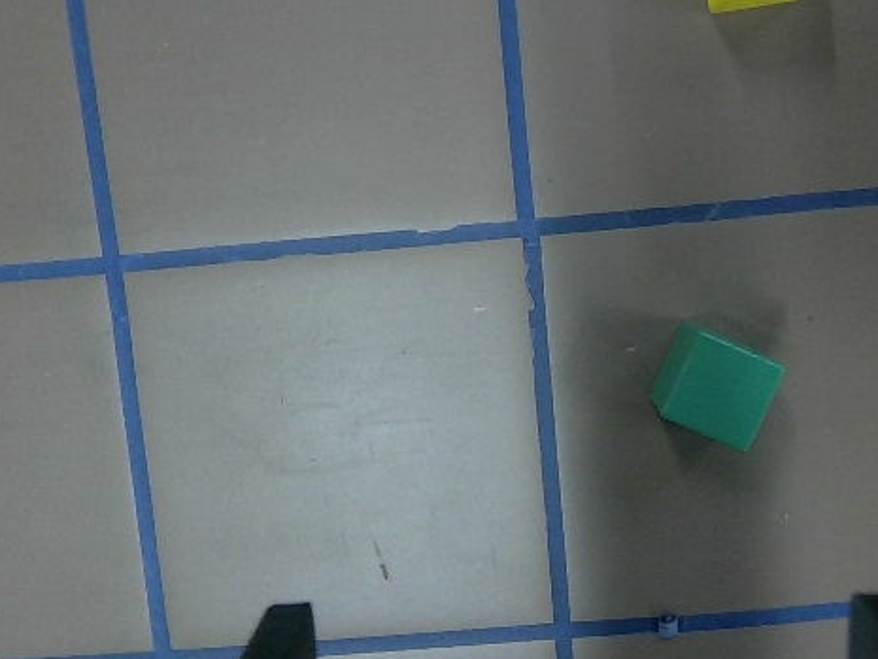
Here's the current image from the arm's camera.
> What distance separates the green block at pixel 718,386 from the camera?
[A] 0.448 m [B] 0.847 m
A
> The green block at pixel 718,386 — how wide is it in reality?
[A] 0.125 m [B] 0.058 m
B
